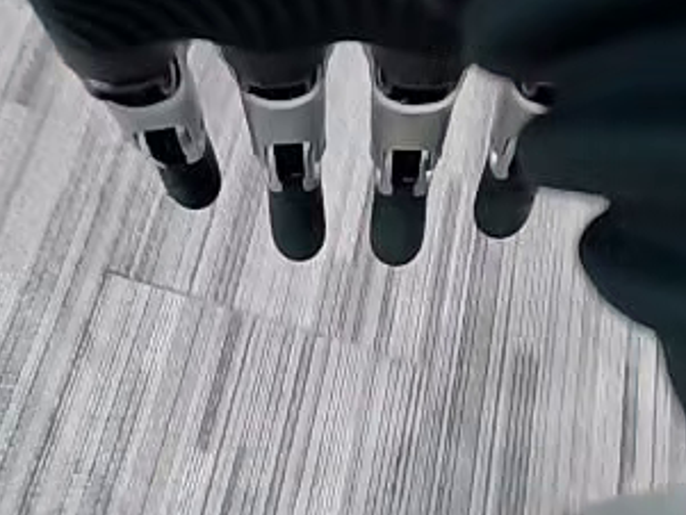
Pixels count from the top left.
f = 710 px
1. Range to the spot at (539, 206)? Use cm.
70 centimetres
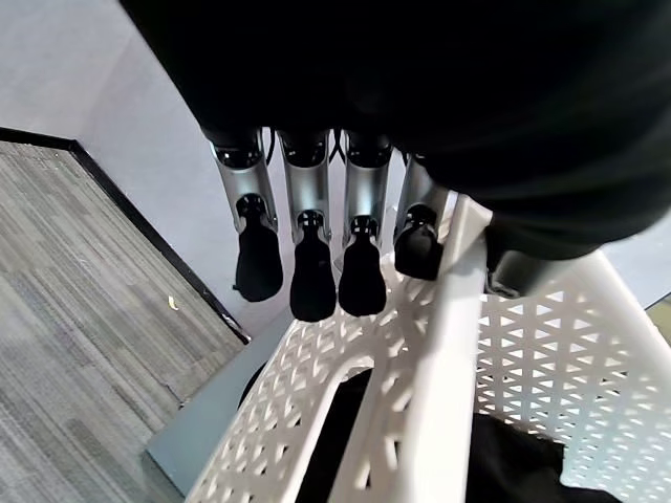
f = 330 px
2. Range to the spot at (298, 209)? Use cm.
13 centimetres
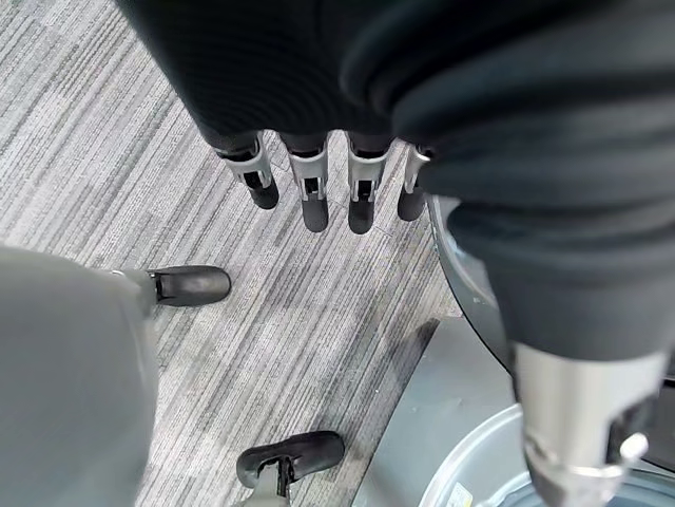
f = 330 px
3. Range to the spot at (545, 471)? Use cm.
8 centimetres
